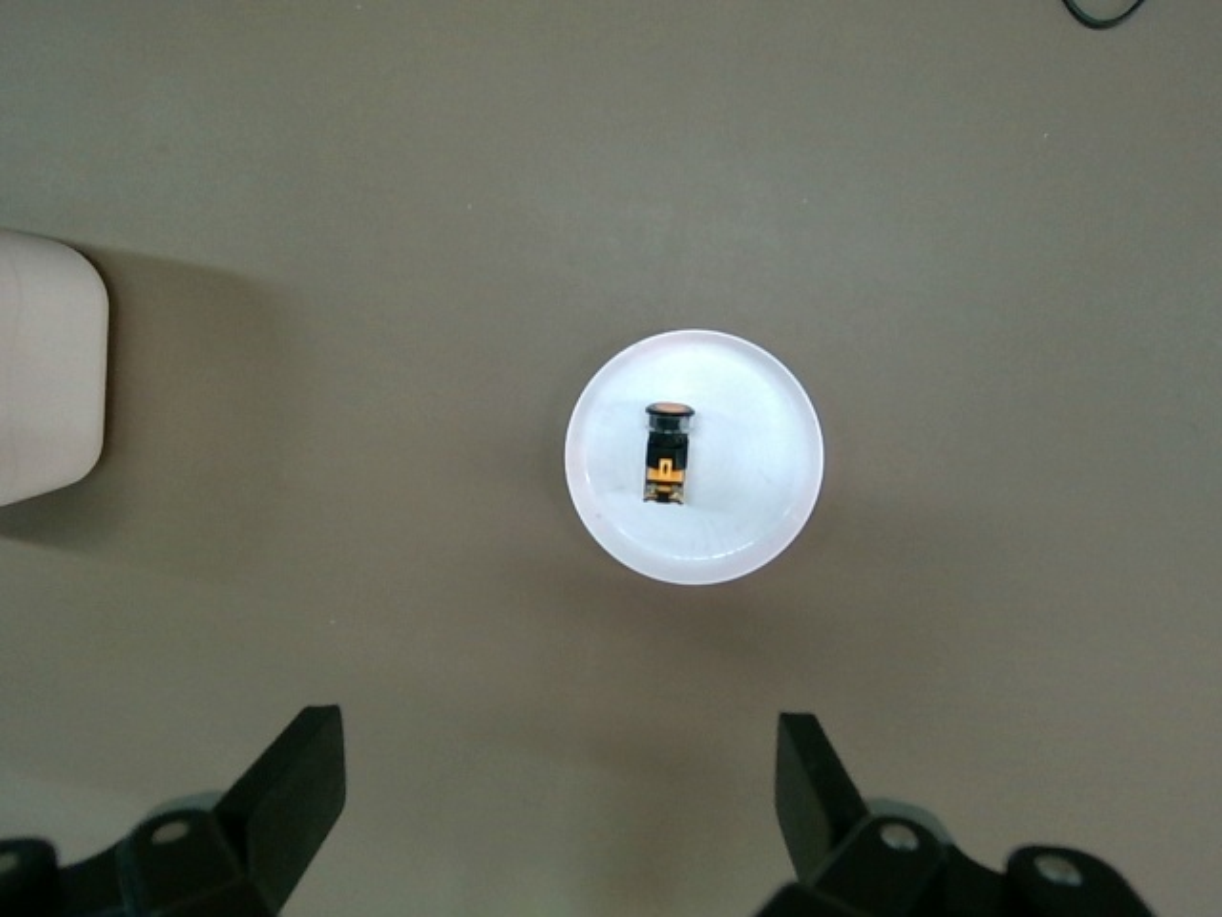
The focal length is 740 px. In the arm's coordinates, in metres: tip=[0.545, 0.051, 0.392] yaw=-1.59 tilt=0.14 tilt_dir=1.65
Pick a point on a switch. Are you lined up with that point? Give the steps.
Switch: pixel (663, 451)
Where the gripper would land: (666, 480)
Gap right in the picture ~ -0.002 m
Gap up in the picture ~ 0.021 m
Picture right, in the arm's axes = (cos(yaw), sin(yaw)) = (cos(-1.59), sin(-1.59)) = (-0.019, -1.000)
Picture up, in the arm's axes = (-sin(yaw), cos(yaw)) = (1.000, -0.019)
Move = gap right * picture right + gap up * picture up = -0.002 * (-0.019, -1.000) + 0.021 * (1.000, -0.019) = (0.021, 0.002) m
New position = tip + move = (0.545, 0.051) + (0.021, 0.002) = (0.566, 0.053) m
Length of the move = sqrt(0.021**2 + 0.002**2) = 0.021 m
Lined up (within 0.02 m)? 0.021 >= 0.02, so no
